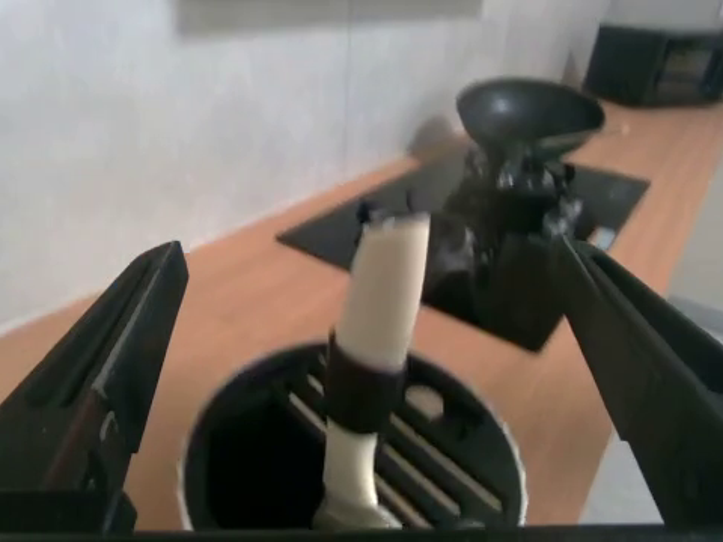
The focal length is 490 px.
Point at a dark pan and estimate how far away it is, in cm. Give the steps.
Position in the image: (530, 109)
Endpoints: (457, 112), (603, 112)
Span in pixels = 603 − 457 = 146 px
True span ≈ 27.0 cm
Depth = focal length × true span ÷ span in pixels = 490 × 27.0 ÷ 146 = 90.6 cm
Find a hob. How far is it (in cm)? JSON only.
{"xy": [615, 196], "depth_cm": 89.6}
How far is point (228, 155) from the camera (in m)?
0.697
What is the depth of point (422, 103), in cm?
102.0
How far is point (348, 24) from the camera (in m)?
0.762
